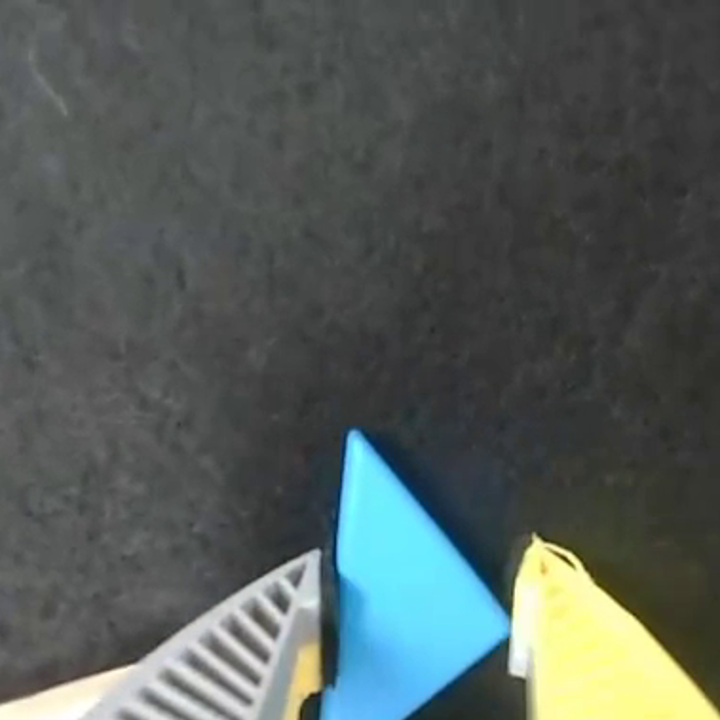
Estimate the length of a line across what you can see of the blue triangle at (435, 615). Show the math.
True size ~ 2.2 cm
Edges: (339, 606), (507, 622)
Size in the image = sqrt((507 - 339)**2 + (622 - 606)**2) = 169 px
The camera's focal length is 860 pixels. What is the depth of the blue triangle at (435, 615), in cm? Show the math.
Distance = focal length * true size / size in the image = 860 * 2.2 / 169 = 11.2 cm
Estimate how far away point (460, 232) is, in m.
0.11
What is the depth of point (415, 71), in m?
0.11
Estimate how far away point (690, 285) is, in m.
0.11
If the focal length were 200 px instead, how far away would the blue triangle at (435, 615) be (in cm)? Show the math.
Distance = focal length * true size / size in the image = 200 * 2.2 / 169 = 2.6 cm
